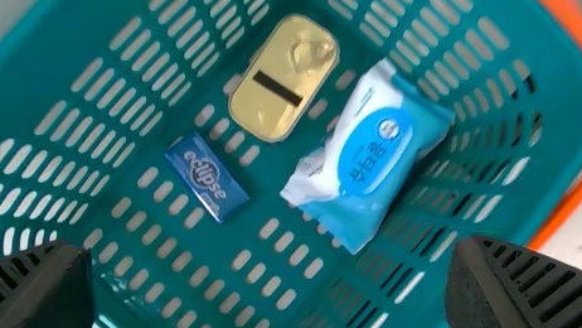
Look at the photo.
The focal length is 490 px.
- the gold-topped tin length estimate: 10.3 centimetres
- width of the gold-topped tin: 5.9 centimetres
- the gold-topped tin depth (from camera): 39.6 centimetres
